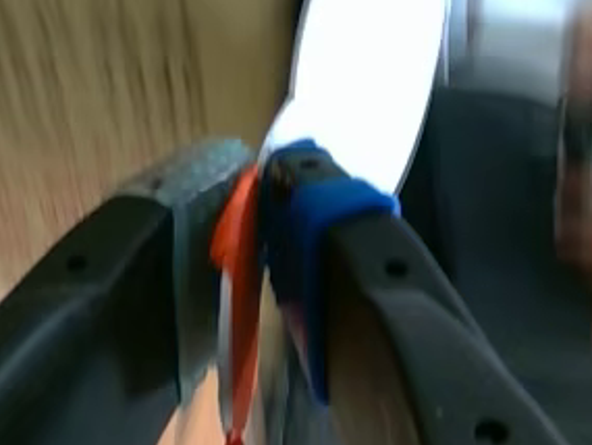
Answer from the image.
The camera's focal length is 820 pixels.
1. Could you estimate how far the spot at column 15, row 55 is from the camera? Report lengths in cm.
14.7cm
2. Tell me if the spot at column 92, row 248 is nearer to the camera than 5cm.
no
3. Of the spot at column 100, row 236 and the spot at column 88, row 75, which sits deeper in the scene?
the spot at column 88, row 75
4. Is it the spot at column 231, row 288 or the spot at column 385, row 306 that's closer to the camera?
the spot at column 385, row 306
